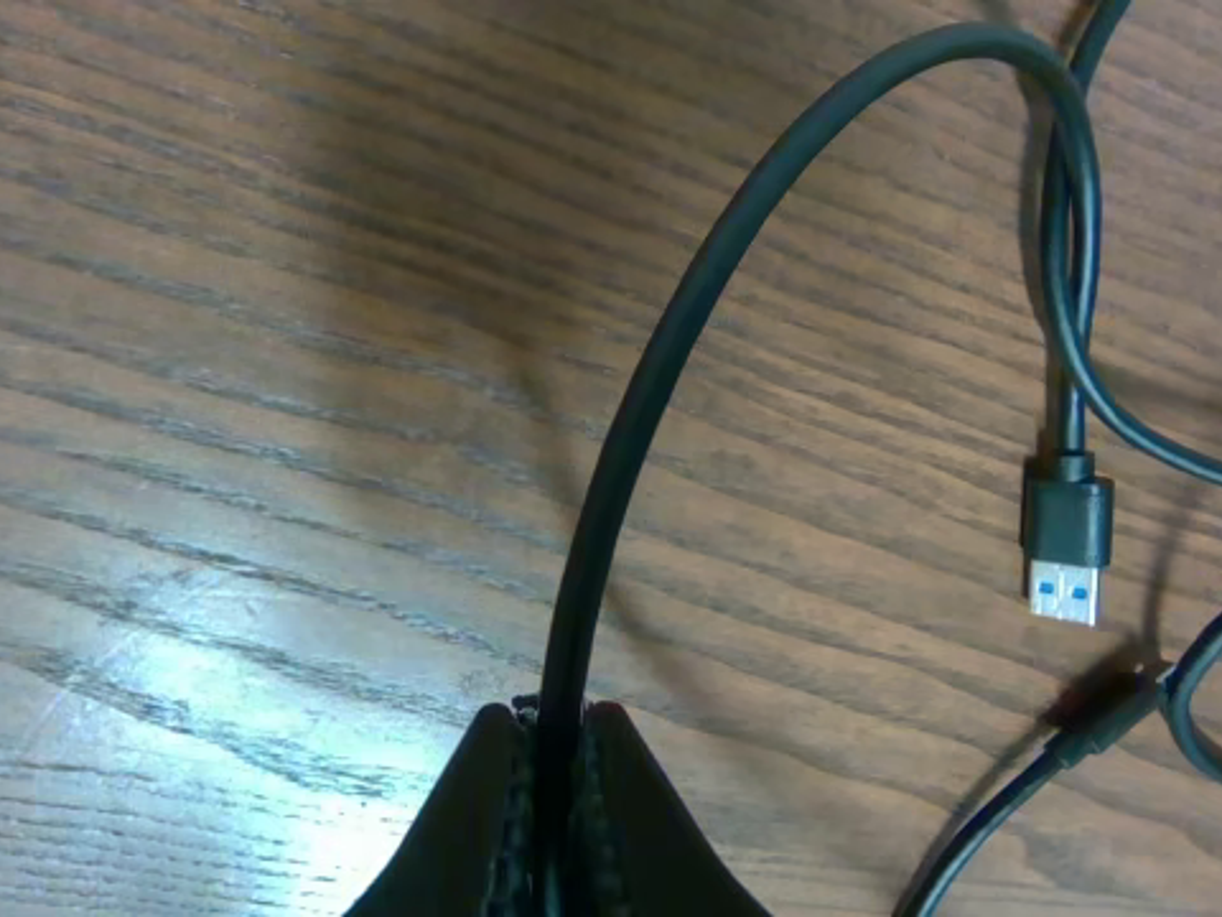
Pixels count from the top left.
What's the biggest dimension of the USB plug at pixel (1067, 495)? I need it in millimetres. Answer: about 35 millimetres
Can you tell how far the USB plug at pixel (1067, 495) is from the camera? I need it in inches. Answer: about 7 inches
